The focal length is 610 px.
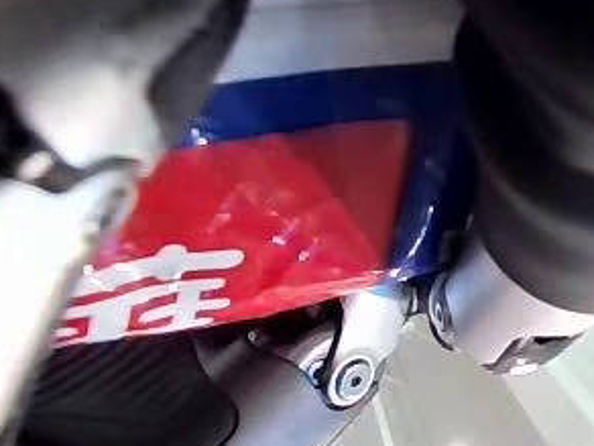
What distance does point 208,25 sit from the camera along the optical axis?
0.085m

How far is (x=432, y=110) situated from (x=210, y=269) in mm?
65

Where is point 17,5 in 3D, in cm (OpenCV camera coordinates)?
(-3.1, -2.5, 8.0)

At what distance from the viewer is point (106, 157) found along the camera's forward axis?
8.6cm

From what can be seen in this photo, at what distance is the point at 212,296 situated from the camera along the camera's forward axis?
0.540 feet

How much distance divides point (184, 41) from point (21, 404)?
3.71 inches

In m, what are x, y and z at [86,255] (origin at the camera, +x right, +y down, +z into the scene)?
(-0.029, 0.005, 0.096)

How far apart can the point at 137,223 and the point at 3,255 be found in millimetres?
48

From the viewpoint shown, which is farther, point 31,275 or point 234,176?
point 234,176

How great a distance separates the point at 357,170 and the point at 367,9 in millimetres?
45

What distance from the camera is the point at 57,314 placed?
131mm

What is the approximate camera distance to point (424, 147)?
0.498 ft

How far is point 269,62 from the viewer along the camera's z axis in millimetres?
115

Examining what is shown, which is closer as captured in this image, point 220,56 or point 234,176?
point 220,56

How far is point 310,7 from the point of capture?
11.0 cm

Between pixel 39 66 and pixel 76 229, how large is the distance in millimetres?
21

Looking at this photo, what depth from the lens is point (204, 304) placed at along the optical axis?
0.550 ft

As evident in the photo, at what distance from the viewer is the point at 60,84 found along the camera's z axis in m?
0.081

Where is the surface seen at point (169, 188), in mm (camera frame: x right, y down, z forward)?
(-24, -7, 132)
